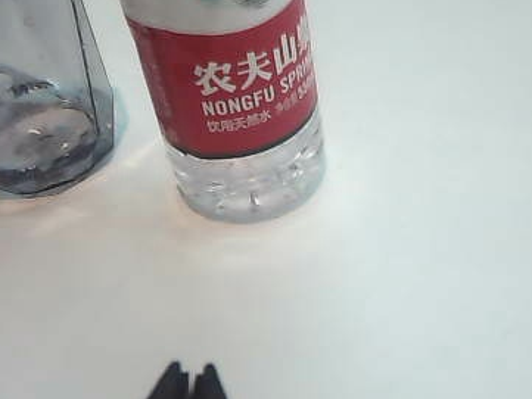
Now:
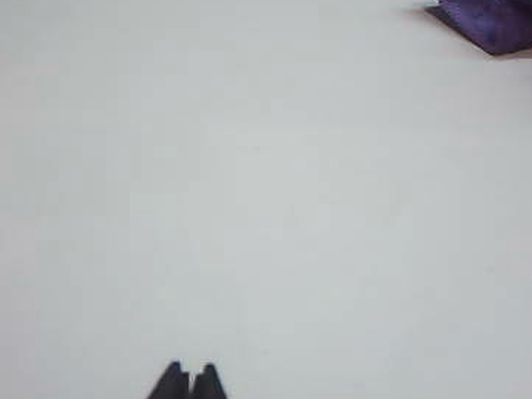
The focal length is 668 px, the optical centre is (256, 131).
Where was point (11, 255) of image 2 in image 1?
[496, 325]
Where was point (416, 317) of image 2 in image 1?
out of view
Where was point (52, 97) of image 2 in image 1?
[503, 111]
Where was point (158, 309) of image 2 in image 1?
out of view
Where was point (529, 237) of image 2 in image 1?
out of view
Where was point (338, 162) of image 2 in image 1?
out of view
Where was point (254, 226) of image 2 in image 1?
out of view
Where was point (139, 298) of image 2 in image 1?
out of view
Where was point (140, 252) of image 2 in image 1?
out of view
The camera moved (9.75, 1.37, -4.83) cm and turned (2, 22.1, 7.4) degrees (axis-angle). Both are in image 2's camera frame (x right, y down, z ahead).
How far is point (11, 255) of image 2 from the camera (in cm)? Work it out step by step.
In image 1: (496, 325)
Lens distortion: small
Corrected for the turn = (496, 325) rotated by (-2, -22.1, -7.4) degrees = (253, 323)
Disparity in x = 253 - 11 = 242 px
Pixels from centre = 253 - 256 = -3 px
Depth = (focal length * move right - pixels from centre * move ahead) / disparity = (668 * 9.75 - (-3) * (-4.83)) / 242 = (6513 - 14.49) / 242 = 6498.51 / 242 = 26.9 cm
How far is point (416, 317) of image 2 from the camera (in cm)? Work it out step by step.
In image 1: out of view, so can't triangulate
Depth ≈ 24.4 cm
